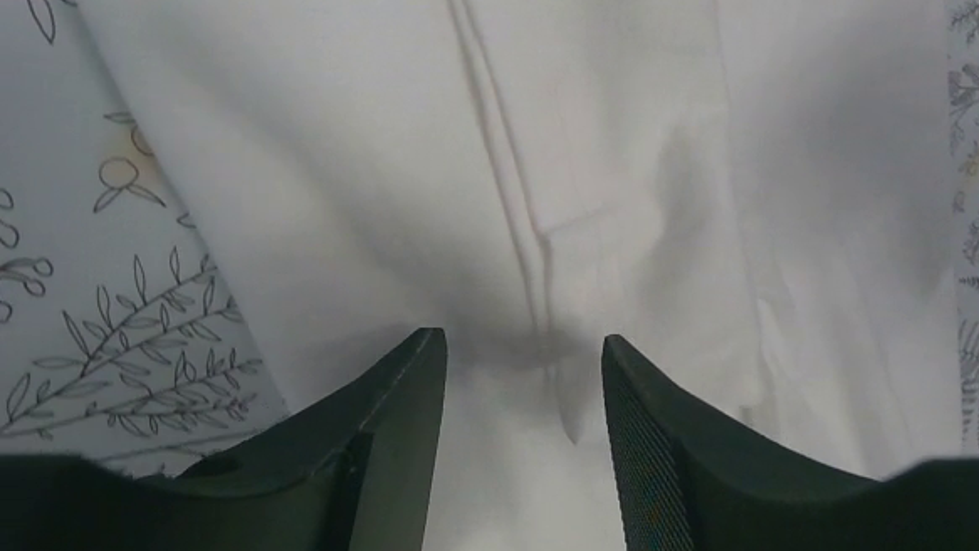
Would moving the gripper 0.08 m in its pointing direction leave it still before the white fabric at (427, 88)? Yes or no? No.
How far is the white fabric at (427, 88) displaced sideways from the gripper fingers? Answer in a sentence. Laterally, the white fabric at (427, 88) lies away from the gripper tips by 0.019 m to the left.
